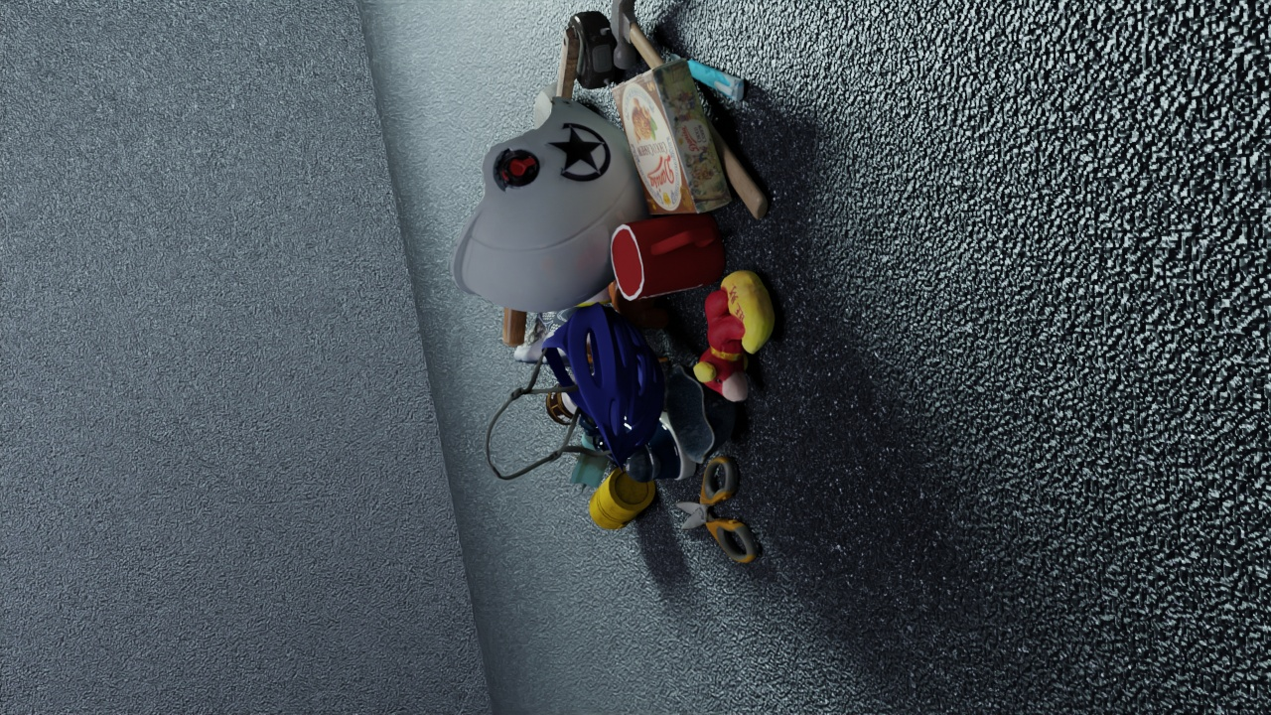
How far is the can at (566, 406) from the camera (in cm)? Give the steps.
Opposite edges: (548, 392), (568, 424)
Physical size ≈ 6.0 cm
Apparent size = √((568 - 548)² + (424 - 392)²) = 38 px
Focal length ≈ 910 px
Distance from the camera = focal length · physical size / apparent size = 910 · 6.0 / 38 = 143.7 cm
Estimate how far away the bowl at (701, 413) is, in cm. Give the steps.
Opposite edges: (666, 376), (735, 428)
Physical size ≈ 9.7 cm
Apparent size = √((735 - 666)² + (428 - 376)²) = 86 px
Distance from the camera = focal length · physical size / apparent size = 910 · 9.7 / 86 = 102.6 cm
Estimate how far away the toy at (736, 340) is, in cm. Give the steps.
Opposite edges: (756, 273), (712, 390)
Physical size ≈ 12.8 cm
Apparent size = √((756 - 712)² + (390 - 273)²) = 125 px
Distance from the camera = focal length · physical size / apparent size = 910 · 12.8 / 125 = 93.2 cm
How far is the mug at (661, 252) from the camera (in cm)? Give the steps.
Opposite edges: (611, 265), (722, 241)
Physical size ≈ 12.1 cm
Apparent size = √((722 - 611)² + (265 - 241)²) = 114 px
Distance from the camera = focal length · physical size / apparent size = 910 · 12.1 / 114 = 96.6 cm
